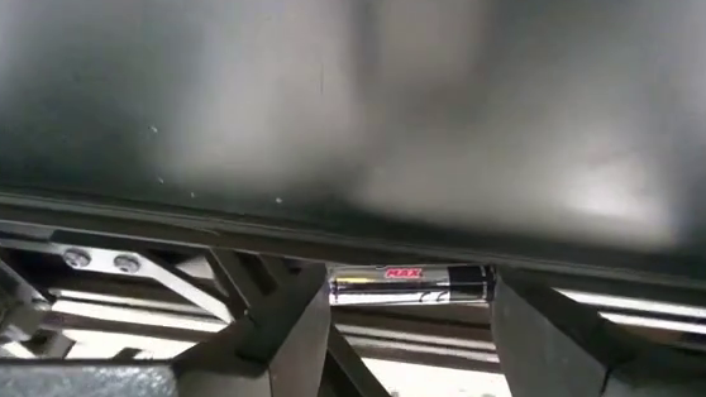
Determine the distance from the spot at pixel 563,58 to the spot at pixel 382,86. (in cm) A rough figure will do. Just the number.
5
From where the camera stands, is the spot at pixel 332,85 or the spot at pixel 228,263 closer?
spot at pixel 332,85
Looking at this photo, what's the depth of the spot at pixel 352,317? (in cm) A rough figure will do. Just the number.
20
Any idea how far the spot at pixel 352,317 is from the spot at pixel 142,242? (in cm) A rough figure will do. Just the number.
10
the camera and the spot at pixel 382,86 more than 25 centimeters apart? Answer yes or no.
no
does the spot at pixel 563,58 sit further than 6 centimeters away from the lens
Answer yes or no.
yes
